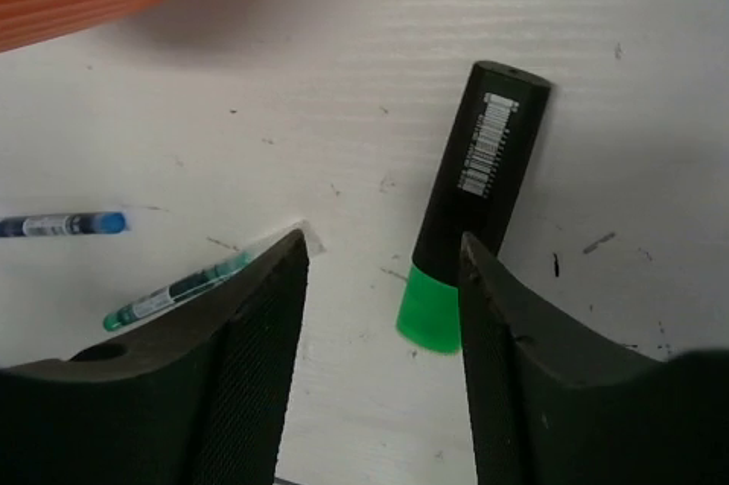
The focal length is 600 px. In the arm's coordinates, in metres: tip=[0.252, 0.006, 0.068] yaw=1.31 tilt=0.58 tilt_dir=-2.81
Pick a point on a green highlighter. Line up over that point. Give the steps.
Green highlighter: pixel (489, 148)
Where the gripper would land: (438, 172)
Offset right in the picture ≈ 0.016 m
Offset up in the picture ≈ 0.010 m
Picture right, in the arm's axes = (cos(yaw), sin(yaw)) = (cos(1.31), sin(1.31)) = (0.258, 0.966)
Picture up, in the arm's axes = (-sin(yaw), cos(yaw)) = (-0.966, 0.258)
Move = offset right · picture right + offset up · picture up = 0.016 · (0.258, 0.966) + 0.010 · (-0.966, 0.258) = (-0.006, 0.018) m
Target = tip + move = (0.252, 0.006) + (-0.006, 0.018) = (0.246, 0.024) m
Length of the move = √((-0.006)² + 0.018²) = 0.019 m
Already lined up (within 0.02 m)? 0.019 < 0.02, so yes
